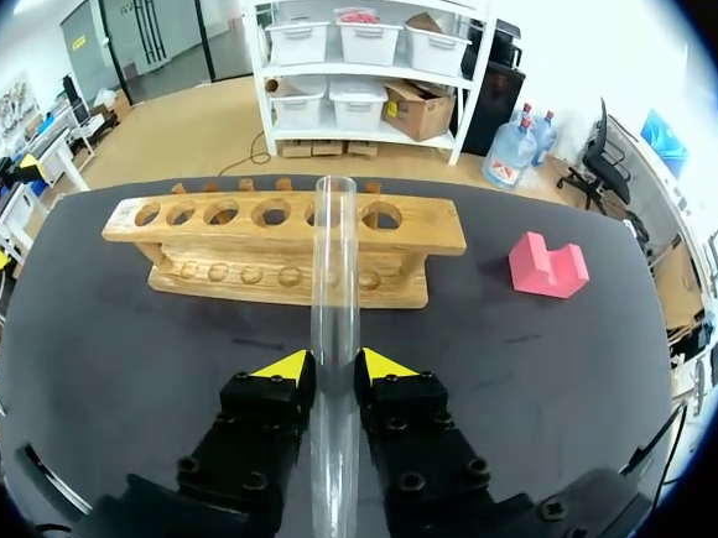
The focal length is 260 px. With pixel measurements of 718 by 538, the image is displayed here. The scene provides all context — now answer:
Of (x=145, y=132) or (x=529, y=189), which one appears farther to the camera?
(x=145, y=132)

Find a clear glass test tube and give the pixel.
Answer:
(334, 290)

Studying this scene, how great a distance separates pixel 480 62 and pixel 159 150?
238.2cm

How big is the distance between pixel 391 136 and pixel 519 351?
1.43 m

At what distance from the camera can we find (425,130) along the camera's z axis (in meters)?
1.28

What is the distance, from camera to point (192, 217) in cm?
12.9

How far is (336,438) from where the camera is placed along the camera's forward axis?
3.75 inches

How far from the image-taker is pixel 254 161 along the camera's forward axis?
1444 mm

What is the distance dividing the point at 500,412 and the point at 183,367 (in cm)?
25.0

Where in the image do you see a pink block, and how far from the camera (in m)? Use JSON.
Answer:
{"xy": [547, 270], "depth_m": 0.187}

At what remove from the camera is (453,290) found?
0.21 m

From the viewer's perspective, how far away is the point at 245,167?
1.41m

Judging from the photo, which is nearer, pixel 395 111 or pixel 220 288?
pixel 220 288

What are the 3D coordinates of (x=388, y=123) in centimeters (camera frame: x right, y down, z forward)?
(18.6, -87.4, 139.4)

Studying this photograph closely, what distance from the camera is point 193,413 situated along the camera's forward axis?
144 millimetres

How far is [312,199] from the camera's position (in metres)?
0.14

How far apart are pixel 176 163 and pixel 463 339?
2045mm

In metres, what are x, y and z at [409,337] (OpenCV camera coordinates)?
(0.038, 0.051, 0.191)

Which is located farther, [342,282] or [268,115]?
[268,115]
